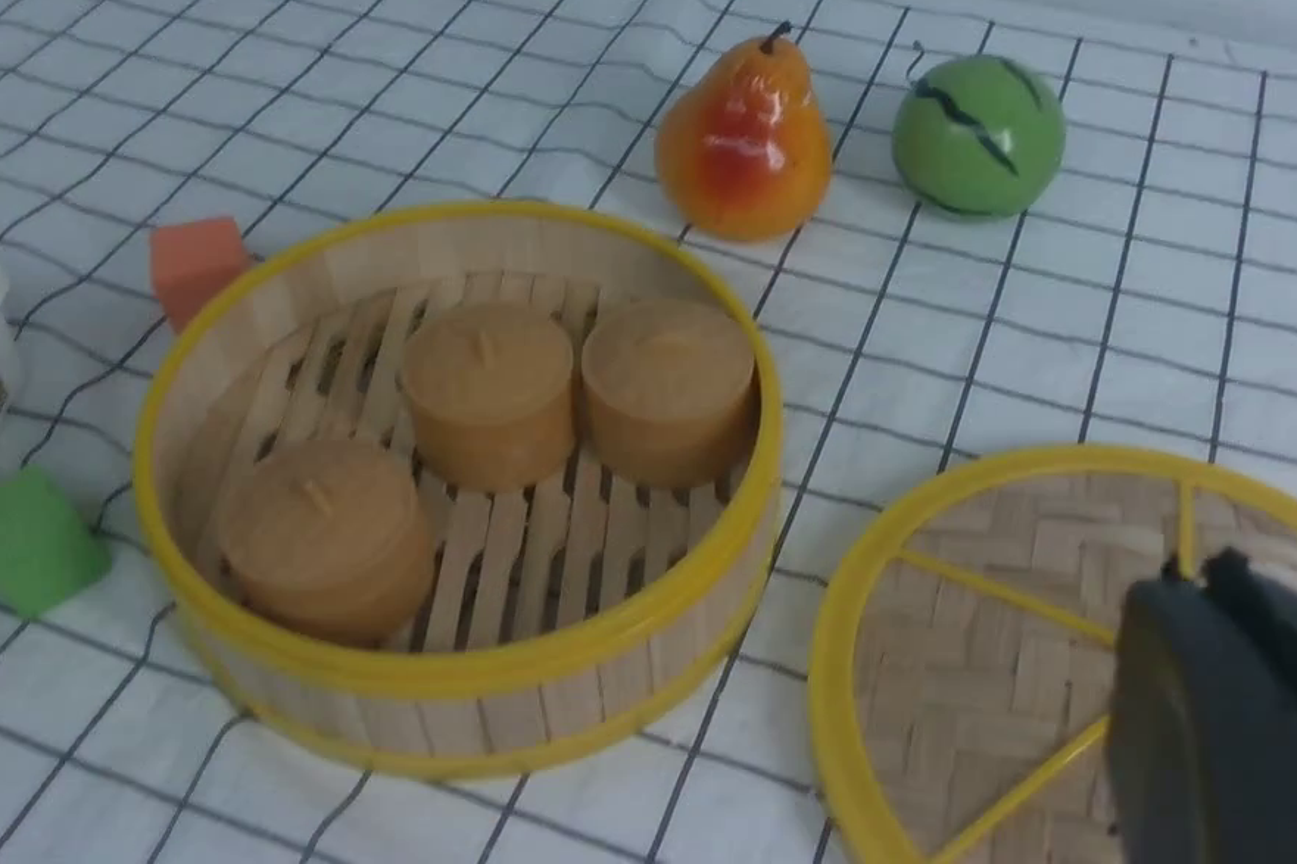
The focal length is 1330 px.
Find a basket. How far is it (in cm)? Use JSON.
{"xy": [480, 699], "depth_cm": 40.1}
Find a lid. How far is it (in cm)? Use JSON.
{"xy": [486, 353], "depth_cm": 47.5}
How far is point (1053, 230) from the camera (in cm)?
62.7
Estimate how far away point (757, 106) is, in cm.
57.9
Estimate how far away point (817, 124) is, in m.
0.601
